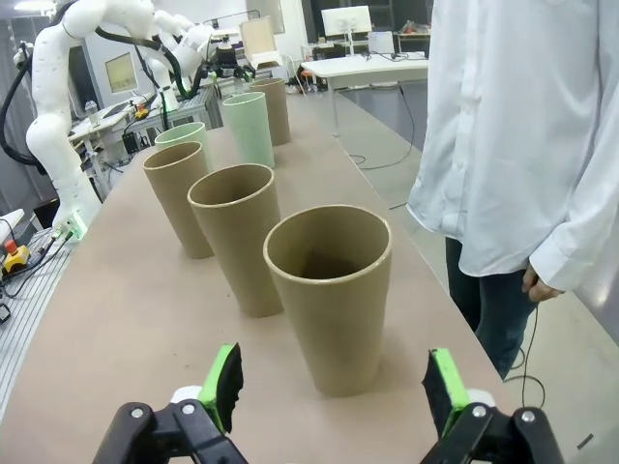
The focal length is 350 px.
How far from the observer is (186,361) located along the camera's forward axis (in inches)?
14.11

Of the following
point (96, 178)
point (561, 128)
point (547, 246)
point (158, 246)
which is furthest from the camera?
point (96, 178)

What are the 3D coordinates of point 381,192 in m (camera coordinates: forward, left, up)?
(2.267, -0.483, 0.347)

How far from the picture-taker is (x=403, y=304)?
1.256 ft

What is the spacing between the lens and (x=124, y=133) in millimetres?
2186

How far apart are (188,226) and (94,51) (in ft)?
18.26

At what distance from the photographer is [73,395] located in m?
0.33

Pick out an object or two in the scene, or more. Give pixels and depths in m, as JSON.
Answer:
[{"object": "end brown cup", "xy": [331, 294], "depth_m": 0.207}]

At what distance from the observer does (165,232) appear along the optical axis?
23.29 inches

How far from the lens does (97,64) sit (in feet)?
13.51

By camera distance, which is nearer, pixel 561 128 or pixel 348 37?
pixel 561 128

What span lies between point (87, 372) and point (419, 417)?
38.9 cm

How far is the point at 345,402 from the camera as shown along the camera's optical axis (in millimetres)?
295

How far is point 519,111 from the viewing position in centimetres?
39.4

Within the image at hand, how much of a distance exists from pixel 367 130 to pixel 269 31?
1543 millimetres

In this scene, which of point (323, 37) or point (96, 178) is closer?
point (96, 178)

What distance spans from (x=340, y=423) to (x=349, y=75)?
175.7 cm

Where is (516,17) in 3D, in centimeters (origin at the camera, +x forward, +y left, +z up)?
(32.7, -27.5, 30.1)
